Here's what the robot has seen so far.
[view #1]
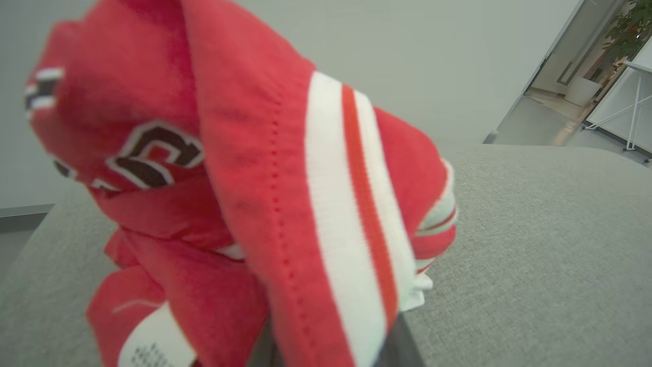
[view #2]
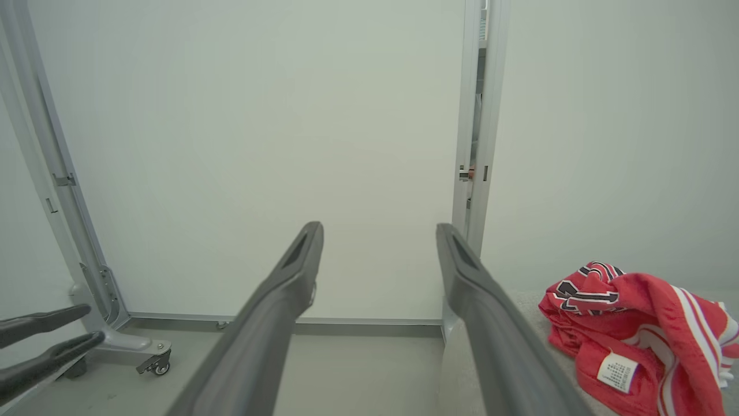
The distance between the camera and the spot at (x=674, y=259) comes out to 0.67 meters.
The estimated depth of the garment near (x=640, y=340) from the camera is 0.27 meters.
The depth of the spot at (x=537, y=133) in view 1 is 2.09 meters.
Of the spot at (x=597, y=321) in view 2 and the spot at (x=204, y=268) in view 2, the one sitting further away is the spot at (x=204, y=268) in view 2.
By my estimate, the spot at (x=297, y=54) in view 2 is 0.58 meters from the camera.
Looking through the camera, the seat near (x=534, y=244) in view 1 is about 0.18 meters away.
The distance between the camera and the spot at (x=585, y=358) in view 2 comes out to 0.27 meters.
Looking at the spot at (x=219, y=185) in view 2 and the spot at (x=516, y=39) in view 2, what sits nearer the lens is the spot at (x=516, y=39) in view 2.
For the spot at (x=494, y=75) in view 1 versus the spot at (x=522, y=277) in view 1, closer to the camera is the spot at (x=522, y=277) in view 1.
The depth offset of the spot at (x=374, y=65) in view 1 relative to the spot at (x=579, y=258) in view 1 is 0.34 meters.
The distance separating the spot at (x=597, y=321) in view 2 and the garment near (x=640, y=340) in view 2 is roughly 0.04 meters.
